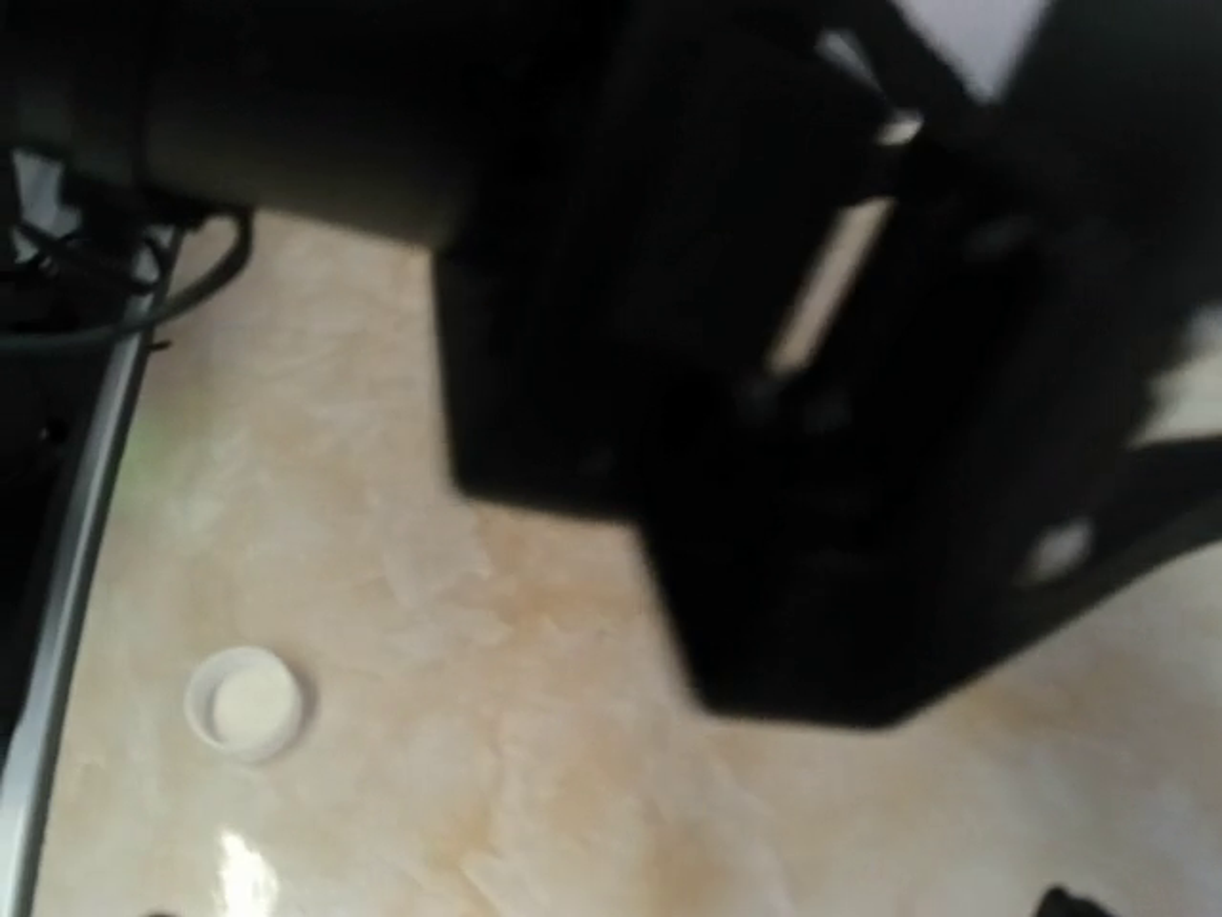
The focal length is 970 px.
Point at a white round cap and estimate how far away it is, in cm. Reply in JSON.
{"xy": [243, 705], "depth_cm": 25.7}
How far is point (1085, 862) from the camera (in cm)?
22.9
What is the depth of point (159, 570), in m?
0.283
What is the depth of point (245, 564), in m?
0.285
